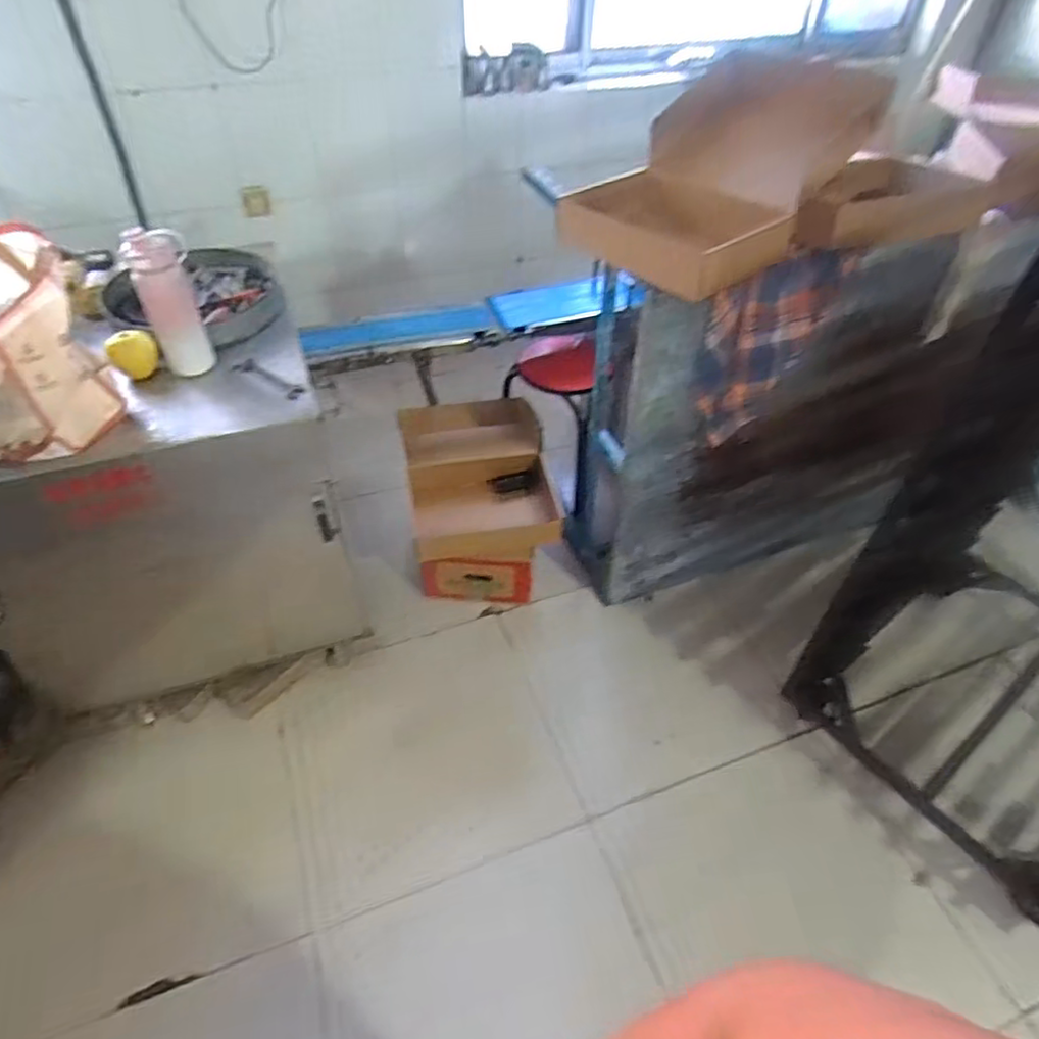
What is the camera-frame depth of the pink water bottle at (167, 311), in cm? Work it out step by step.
Opposite edges: (140, 227), (202, 375)
Actual size parallel to the image plane ≈ 29.2 cm
Size in the image = √((202 − 140)² + (375 − 227)²) = 160 px
Focal length ≈ 660 px
Depth = focal length × actual size ÷ size in the image = 660 × 29.2 ÷ 160 = 120.5 cm
